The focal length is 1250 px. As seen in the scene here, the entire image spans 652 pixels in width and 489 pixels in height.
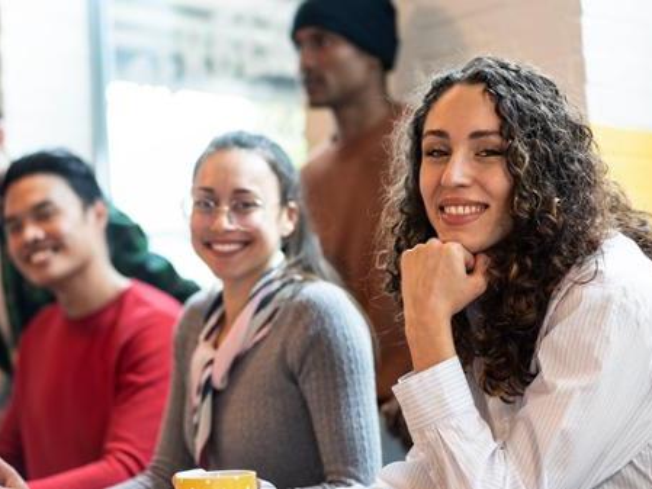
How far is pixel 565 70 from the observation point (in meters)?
2.31

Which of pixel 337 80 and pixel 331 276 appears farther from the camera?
pixel 337 80

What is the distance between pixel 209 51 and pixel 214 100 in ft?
0.93

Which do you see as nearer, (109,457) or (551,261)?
(551,261)

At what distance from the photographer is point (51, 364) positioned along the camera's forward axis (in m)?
2.72

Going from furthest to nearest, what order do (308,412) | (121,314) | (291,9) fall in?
(291,9)
(121,314)
(308,412)

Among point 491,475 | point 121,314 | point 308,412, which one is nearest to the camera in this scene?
point 491,475

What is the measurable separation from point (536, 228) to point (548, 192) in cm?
4

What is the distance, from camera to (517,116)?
4.82ft

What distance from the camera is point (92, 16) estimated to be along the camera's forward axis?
348 cm

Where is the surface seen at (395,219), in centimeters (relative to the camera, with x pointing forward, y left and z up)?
(170, -9, 3)

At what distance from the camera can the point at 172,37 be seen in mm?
5251

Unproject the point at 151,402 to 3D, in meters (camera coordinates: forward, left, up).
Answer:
(2.43, 0.34, -0.31)

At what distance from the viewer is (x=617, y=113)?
2.30m

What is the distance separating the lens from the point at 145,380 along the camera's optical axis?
246 centimetres

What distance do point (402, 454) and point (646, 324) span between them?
127cm

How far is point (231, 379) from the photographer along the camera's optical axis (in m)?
2.06

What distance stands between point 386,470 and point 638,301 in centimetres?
40

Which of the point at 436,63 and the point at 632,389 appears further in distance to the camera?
the point at 436,63

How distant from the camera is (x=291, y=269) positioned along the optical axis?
212 cm

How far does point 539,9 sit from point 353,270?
0.70 meters

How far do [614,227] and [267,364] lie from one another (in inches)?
26.1

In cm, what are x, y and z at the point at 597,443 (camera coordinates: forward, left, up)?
(136, -29, -21)
